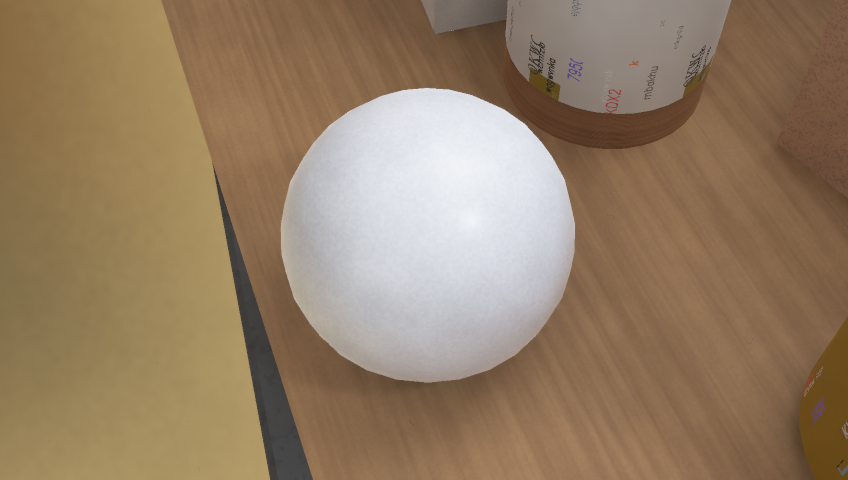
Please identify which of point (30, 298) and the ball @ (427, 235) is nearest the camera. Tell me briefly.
The ball @ (427, 235), it seems.
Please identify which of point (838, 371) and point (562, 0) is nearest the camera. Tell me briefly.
Point (838, 371), it seems.
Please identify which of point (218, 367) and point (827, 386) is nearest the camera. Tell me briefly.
Point (827, 386), it seems.
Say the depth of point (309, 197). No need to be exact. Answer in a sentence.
It's 202 mm away.
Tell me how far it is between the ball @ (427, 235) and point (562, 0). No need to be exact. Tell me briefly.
Around 87 mm, point to point.
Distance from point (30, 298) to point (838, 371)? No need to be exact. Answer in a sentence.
I'd say 1184 mm.
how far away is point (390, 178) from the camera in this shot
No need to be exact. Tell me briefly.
About 192 mm from the camera.
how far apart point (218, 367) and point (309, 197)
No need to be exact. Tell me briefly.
Around 1008 mm, point to point.
